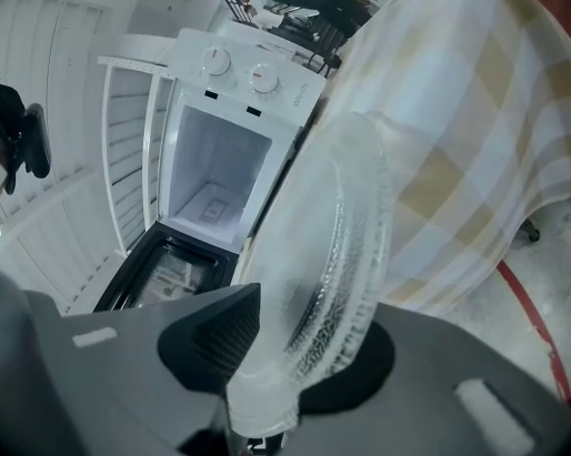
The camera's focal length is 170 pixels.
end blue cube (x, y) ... Can't see any end blue cube.
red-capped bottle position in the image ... Not in view.
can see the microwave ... True.
